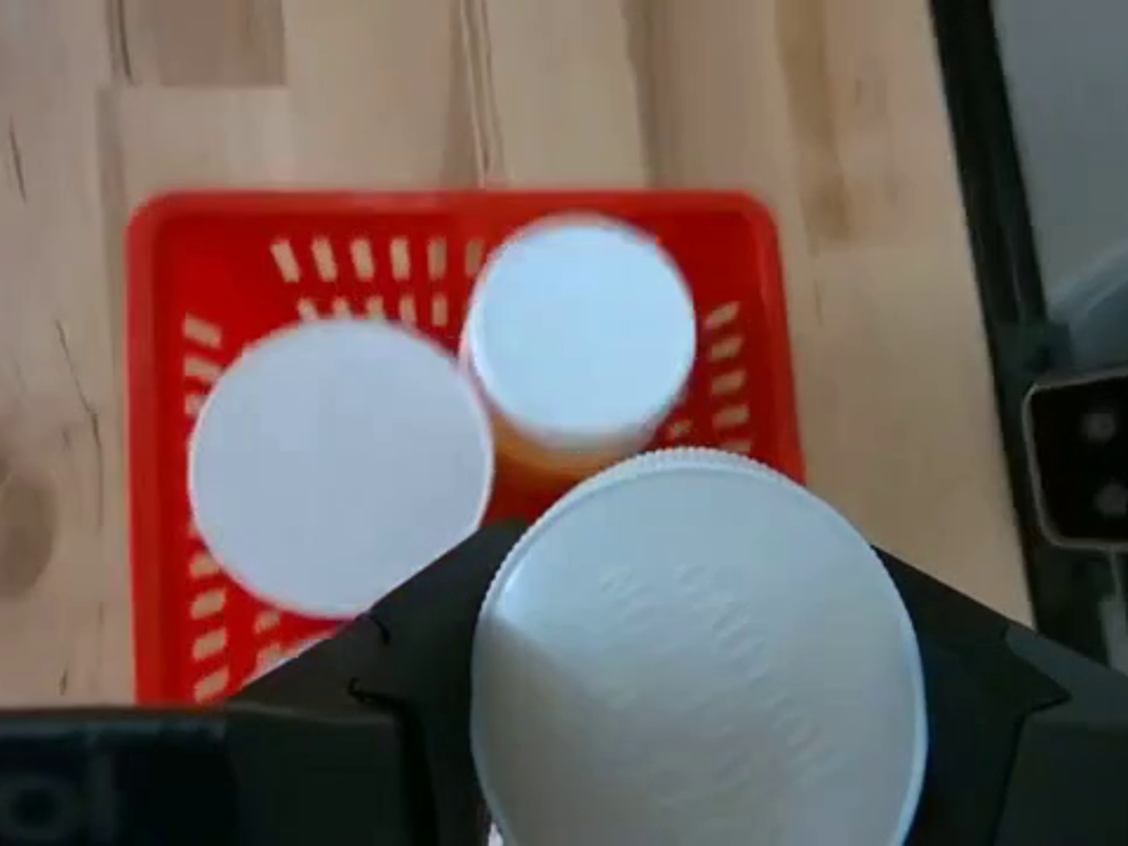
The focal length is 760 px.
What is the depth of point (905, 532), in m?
0.206
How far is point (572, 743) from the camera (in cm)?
7.5
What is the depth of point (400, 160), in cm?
19.1
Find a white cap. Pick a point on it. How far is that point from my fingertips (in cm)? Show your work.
Where the fingertips would meet: at (675, 563), depth ≈ 11.0 cm
White cap: at (701, 715), depth ≈ 7.4 cm
Ahead = object depth − fingertip depth = 7.4 − 11.0 = -3.6 cm
Right of the fingertips ≈ -0.1 cm
Down from the fingertips ≈ 0.9 cm
Distance = √(ahead² + right² + down²) = √((-3.6)² + (-0.1)² + 0.9²) = 3.7 cm
